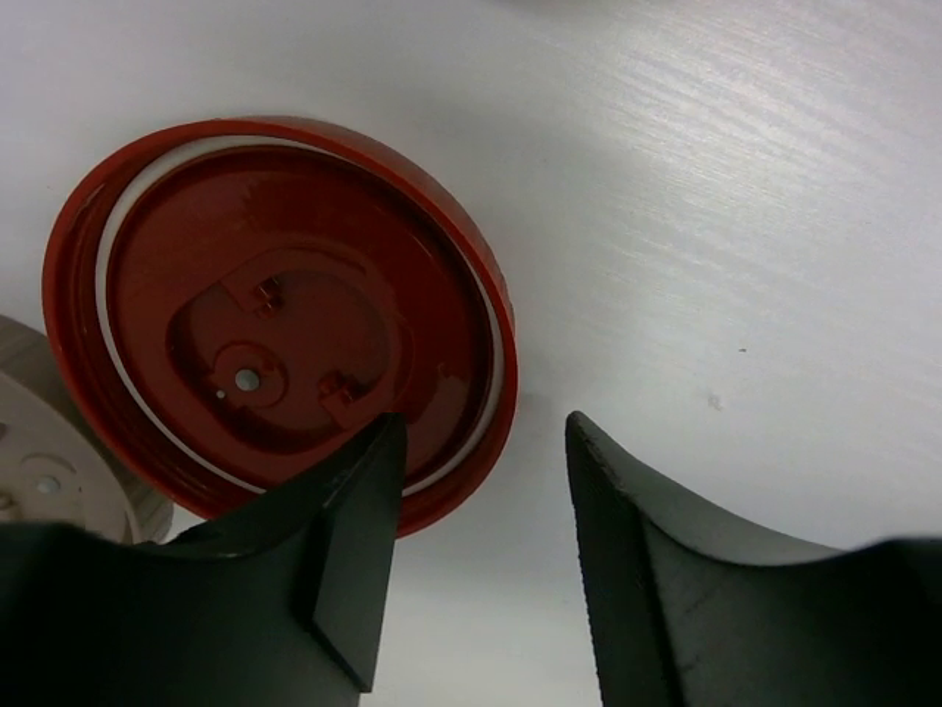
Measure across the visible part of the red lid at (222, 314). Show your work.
Physical span ≈ 11.2 cm
Opposite edges: (44, 298), (512, 341)
Span in pixels = √((512 - 44)² + (341 - 298)²) = 470 px
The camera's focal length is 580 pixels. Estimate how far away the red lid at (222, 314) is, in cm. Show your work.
Distance = focal length × physical span / span in pixels = 580 × 11.2 / 470 = 13.8 cm
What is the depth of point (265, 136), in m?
0.118
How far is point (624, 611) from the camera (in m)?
0.087
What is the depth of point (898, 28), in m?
0.110
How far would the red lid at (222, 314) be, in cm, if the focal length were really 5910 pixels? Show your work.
Distance = focal length × physical span / span in pixels = 5910 × 11.2 / 470 = 140.8 cm
